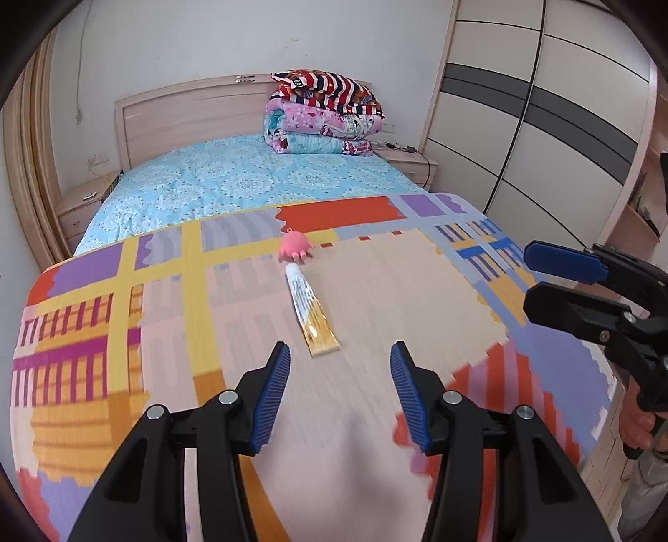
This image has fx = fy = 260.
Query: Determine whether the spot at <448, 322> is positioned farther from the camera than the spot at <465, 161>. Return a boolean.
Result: false
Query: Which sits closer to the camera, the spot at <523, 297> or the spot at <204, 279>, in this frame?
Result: The nearer one is the spot at <204, 279>.
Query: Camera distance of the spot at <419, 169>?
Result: About 175.1 cm.
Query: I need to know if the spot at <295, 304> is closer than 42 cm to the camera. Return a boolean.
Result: true
